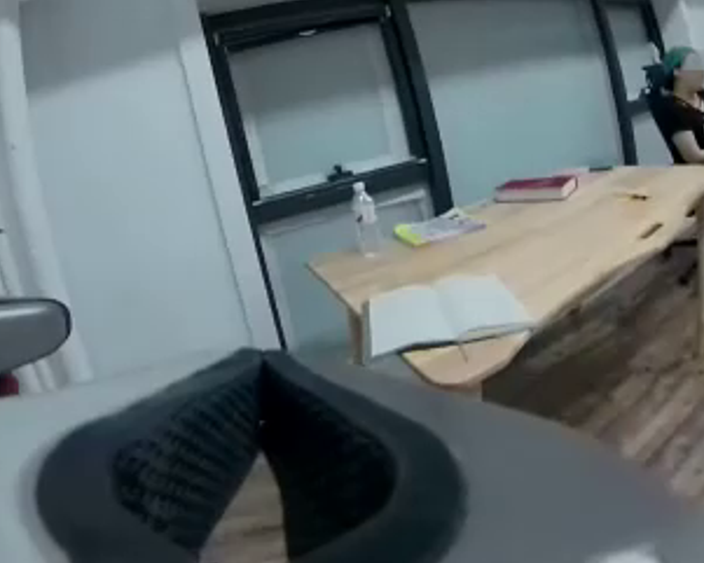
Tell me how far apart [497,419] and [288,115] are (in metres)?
1.572

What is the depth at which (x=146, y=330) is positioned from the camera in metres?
1.156

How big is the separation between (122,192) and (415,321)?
986 mm

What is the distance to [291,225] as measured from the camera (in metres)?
1.562

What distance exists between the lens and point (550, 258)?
0.832 m

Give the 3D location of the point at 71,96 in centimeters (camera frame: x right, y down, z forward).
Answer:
(-93.4, -58.2, 82.7)

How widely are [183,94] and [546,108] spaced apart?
2039 millimetres

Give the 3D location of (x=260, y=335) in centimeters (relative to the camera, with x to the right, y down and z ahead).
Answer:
(-32.8, 20.7, 130.8)

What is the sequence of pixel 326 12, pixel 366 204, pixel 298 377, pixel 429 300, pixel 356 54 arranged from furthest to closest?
pixel 356 54, pixel 326 12, pixel 366 204, pixel 429 300, pixel 298 377

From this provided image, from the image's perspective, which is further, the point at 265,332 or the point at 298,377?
the point at 265,332

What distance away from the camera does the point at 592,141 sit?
2121 millimetres

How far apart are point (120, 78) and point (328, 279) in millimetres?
964

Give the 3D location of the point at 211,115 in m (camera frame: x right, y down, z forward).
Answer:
(-0.458, -0.544, 1.017)

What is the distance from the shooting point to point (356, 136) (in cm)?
156.6

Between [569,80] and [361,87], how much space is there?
4.879ft

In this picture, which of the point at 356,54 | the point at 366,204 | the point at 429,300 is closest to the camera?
the point at 429,300

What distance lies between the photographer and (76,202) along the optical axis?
941mm

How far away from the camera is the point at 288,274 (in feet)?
5.353

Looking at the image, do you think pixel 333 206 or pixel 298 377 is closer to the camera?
pixel 298 377

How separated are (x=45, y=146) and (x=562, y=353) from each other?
7.569 feet

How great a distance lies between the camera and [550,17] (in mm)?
1795

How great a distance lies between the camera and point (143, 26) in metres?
0.842
